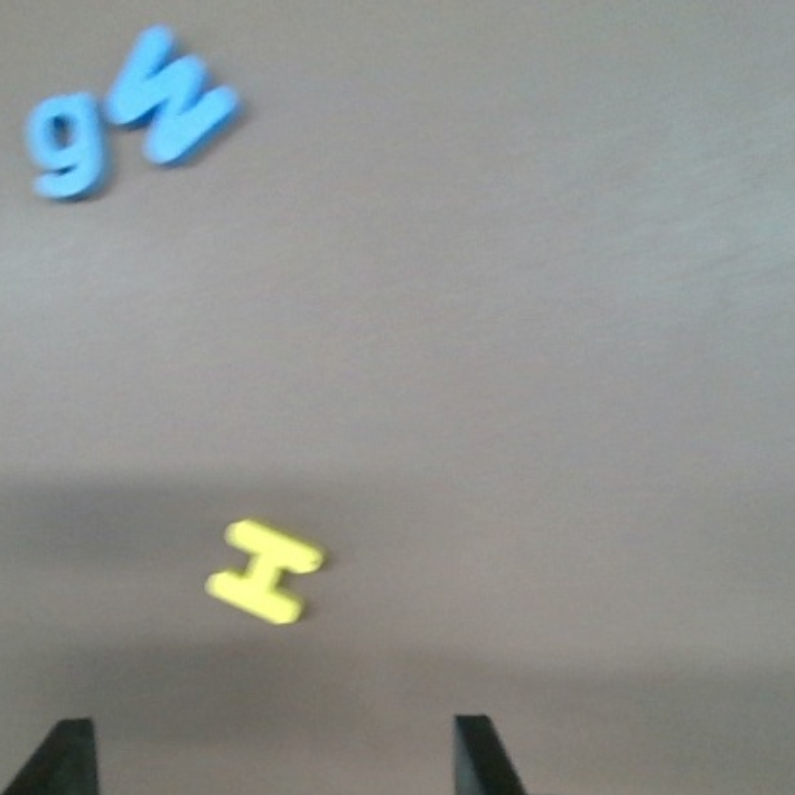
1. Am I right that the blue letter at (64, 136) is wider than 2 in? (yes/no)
no
